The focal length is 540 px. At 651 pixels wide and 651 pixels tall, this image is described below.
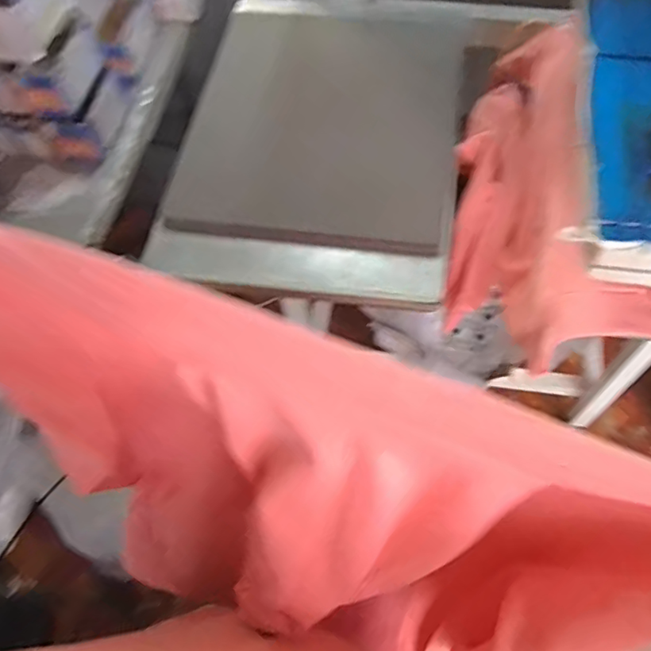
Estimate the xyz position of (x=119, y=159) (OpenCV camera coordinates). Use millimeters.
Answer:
(-368, -290, 1044)

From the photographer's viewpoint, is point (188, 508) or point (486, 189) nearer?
point (188, 508)

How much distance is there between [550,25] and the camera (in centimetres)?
97.7

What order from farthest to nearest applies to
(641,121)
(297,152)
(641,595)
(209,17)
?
(209,17) > (297,152) > (641,121) > (641,595)

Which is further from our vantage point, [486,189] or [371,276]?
[486,189]

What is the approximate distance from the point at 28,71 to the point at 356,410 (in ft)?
2.997

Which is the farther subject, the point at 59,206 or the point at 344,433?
the point at 59,206

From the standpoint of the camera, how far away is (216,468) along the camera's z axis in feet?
1.968

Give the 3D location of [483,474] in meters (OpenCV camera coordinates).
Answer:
(0.105, 0.099, 0.342)

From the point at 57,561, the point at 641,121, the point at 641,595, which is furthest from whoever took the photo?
the point at 57,561

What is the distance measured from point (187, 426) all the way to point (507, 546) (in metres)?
0.342

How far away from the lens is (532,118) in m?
0.946

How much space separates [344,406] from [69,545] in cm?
120.3

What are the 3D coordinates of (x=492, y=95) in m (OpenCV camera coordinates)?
(0.293, -0.392, 0.980)

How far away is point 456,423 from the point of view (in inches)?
12.51

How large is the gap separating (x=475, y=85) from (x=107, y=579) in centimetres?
146.7

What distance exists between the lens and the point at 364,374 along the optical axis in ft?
1.039

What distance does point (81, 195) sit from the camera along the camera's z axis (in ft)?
3.297

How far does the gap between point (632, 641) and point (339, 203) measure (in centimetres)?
64.3

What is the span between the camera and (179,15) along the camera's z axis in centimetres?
123.2

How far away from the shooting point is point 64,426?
481 millimetres

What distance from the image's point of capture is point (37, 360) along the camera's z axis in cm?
43.8

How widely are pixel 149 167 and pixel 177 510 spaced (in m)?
0.750
